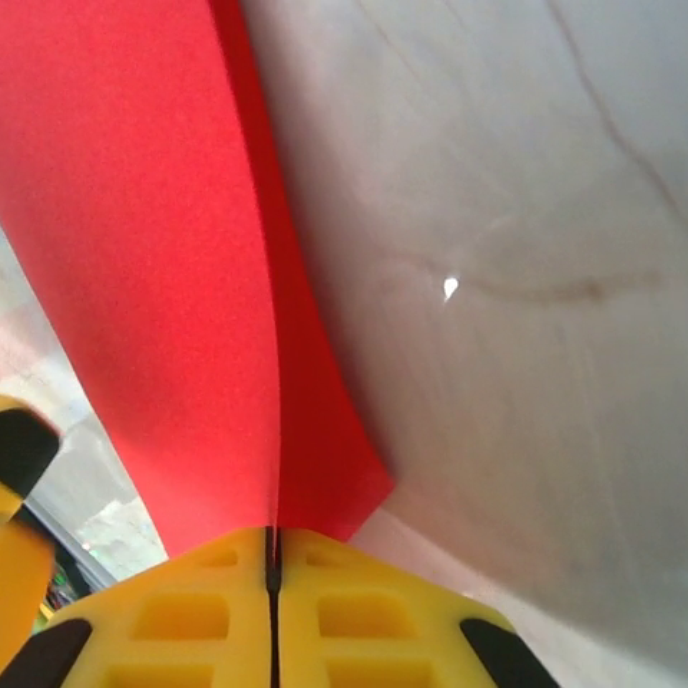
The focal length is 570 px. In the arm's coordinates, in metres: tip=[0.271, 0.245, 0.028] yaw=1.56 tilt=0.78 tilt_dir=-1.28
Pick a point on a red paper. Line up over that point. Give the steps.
Red paper: at (118, 146)
Spot straight below the gripper: (343, 491)
Gap right in the picture ≈ -0.046 m
Gap up in the picture ≈ 0.054 m
Picture right, in the arm's axes = (cos(yaw), sin(yaw)) = (cos(1.56), sin(1.56)) = (0.011, 1.000)
Picture up, in the arm's axes = (-sin(yaw), cos(yaw)) = (-1.000, 0.011)
Move = gap right × picture right + gap up × picture up = -0.046 × (0.011, 1.000) + 0.054 × (-1.000, 0.011) = (-0.055, -0.045) m
Goal = tip + move = (0.271, 0.245) + (-0.055, -0.045) = (0.216, 0.200) m
Length of the move = √((-0.055)² + (-0.045)²) = 0.071 m
Lined up before the move (within 0.02 m)? 0.071 ≥ 0.02, so no
